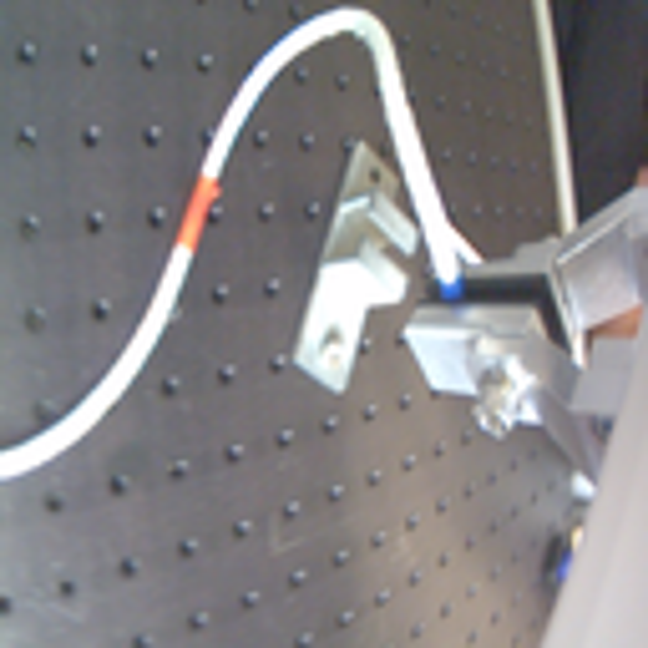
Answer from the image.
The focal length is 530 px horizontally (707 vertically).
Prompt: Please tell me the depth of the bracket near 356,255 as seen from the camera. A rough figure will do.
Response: In this image, the depth of the bracket near 356,255 is roughly 22 centimetres.

